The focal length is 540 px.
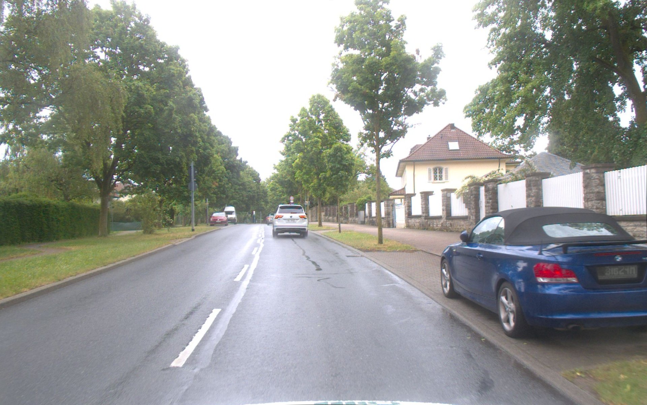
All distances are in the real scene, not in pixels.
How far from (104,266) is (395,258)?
7694 millimetres

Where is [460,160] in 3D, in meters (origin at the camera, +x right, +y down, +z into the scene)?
(14.18, -4.01, 58.73)

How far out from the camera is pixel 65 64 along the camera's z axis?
18.9 m

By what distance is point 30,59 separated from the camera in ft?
55.5

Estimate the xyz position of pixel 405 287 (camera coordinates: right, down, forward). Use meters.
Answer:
(1.43, 1.56, 10.11)

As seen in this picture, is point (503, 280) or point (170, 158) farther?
point (170, 158)

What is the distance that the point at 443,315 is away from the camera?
7.58 m

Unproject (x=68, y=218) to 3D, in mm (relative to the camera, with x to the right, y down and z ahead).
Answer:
(-16198, 1163, 33870)

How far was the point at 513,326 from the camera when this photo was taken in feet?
20.9

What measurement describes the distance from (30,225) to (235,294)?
23.9m

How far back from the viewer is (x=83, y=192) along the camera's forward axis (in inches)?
1478

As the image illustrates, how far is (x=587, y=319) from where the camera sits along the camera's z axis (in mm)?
5444

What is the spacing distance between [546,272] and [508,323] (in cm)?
99

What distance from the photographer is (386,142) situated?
788 inches

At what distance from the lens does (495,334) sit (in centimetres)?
641

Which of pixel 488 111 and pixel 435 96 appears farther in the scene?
pixel 488 111

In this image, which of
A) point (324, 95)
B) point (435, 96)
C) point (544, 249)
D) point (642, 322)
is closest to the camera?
point (544, 249)

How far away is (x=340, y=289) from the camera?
32.8 feet

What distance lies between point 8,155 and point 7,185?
8.62 meters

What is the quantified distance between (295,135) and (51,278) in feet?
97.6

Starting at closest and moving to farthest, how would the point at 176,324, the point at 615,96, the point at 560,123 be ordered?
the point at 176,324 < the point at 615,96 < the point at 560,123

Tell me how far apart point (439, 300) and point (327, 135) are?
31.9 metres

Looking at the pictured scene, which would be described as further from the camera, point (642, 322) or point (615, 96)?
point (615, 96)
